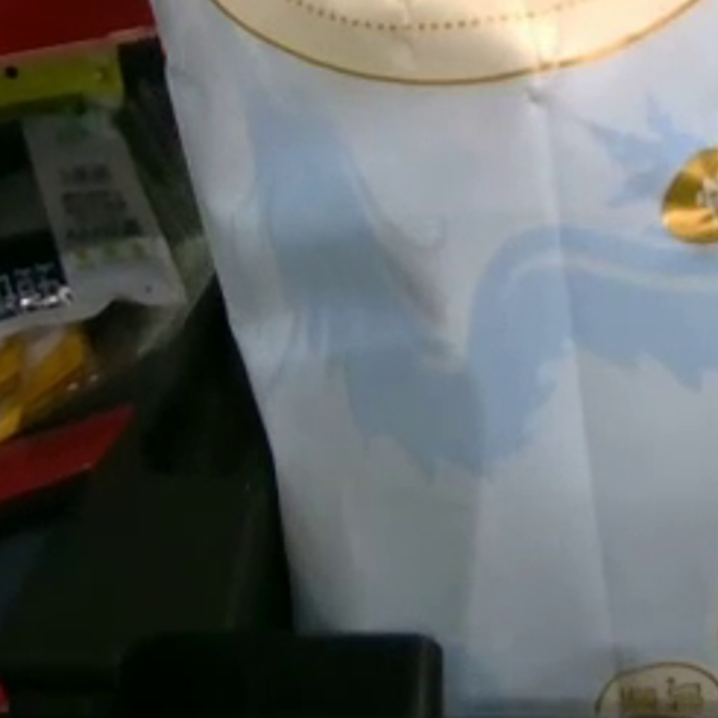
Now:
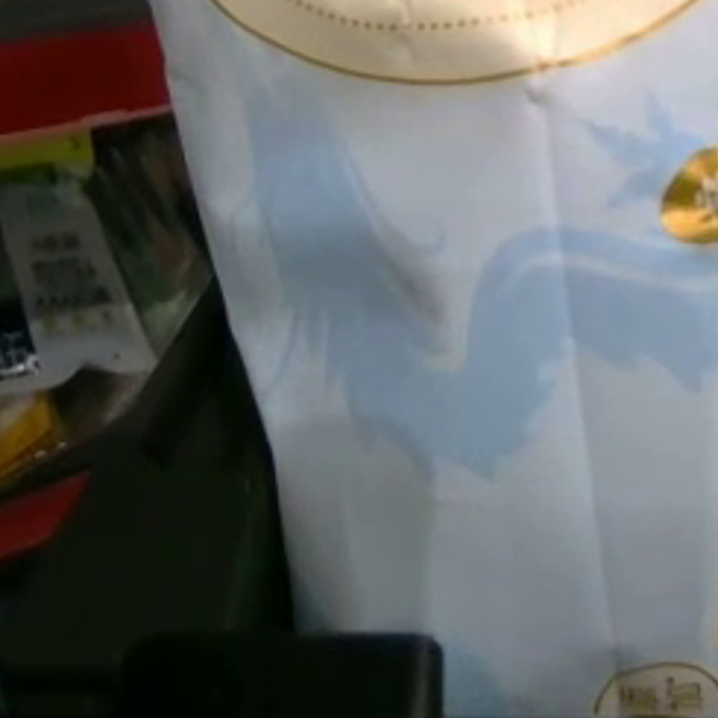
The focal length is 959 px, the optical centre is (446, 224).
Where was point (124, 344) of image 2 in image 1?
[156, 277]
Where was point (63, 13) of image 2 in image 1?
out of view
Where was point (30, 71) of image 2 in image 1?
out of view
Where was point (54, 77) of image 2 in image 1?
out of view
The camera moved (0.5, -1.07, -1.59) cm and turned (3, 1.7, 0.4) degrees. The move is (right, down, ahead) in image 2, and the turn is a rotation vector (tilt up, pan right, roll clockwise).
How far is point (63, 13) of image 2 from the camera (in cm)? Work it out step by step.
Same point in image 1: out of view, so can't triangulate
Depth by eye ≈ 37.3 cm
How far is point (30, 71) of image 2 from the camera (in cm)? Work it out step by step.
Same point in image 1: out of view, so can't triangulate
Depth by eye ≈ 36.7 cm
